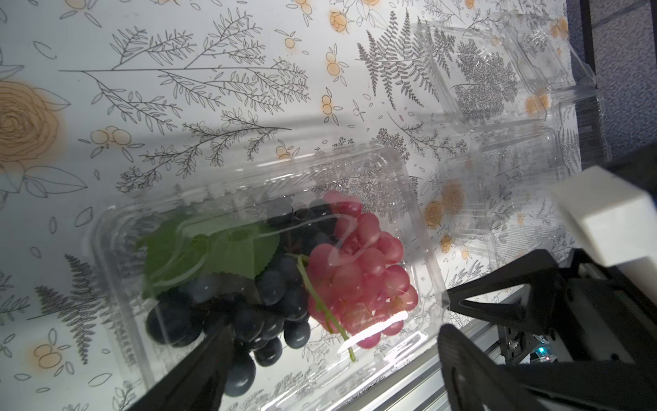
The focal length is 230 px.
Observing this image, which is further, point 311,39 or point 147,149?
point 311,39

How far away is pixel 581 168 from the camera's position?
0.465 metres

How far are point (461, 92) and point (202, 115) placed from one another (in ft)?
0.992

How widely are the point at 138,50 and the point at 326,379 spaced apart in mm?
277

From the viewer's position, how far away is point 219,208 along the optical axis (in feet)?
0.563

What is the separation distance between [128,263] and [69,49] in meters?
0.125

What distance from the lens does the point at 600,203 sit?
9.8cm

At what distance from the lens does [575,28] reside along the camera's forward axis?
1.594 ft

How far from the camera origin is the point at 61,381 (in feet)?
0.437

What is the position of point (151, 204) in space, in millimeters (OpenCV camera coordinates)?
(-120, 0, 154)

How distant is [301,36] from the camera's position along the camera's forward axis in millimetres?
203

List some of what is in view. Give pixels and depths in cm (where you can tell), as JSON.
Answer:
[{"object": "filled clamshell", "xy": [423, 249], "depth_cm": 26.4}, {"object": "green leaf", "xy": [220, 249]}]

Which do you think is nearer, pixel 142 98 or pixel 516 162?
pixel 142 98

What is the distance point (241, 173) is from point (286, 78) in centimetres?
8.6

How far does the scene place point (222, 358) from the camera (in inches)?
3.43

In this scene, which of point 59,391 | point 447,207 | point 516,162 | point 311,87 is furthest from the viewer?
point 516,162

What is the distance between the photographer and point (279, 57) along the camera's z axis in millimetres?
194

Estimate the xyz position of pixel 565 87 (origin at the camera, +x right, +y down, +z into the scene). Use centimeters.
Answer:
(44.4, -20.8, 43.8)
